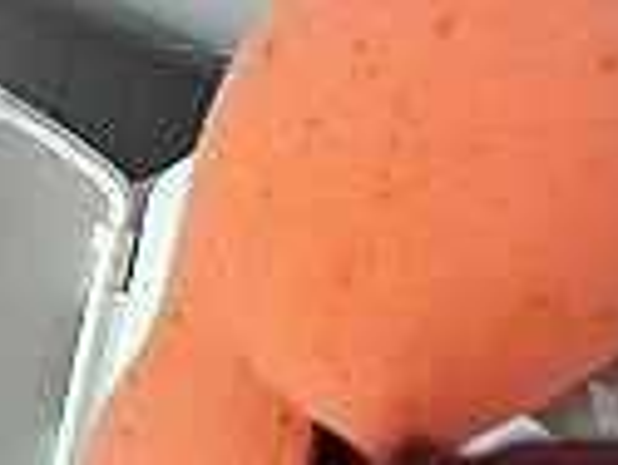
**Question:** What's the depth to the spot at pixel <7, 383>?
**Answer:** 26.9 cm

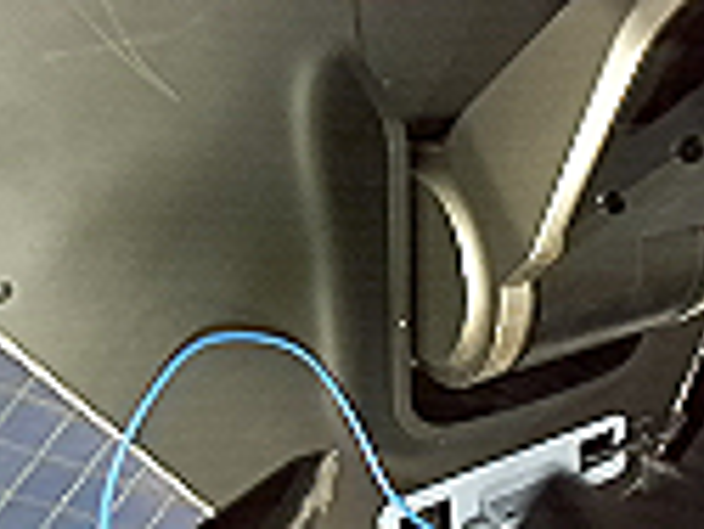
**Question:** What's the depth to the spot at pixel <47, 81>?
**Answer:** 22.3 cm

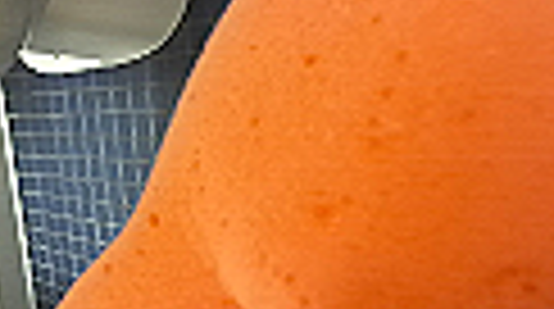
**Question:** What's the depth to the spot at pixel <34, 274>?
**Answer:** 111.6 cm

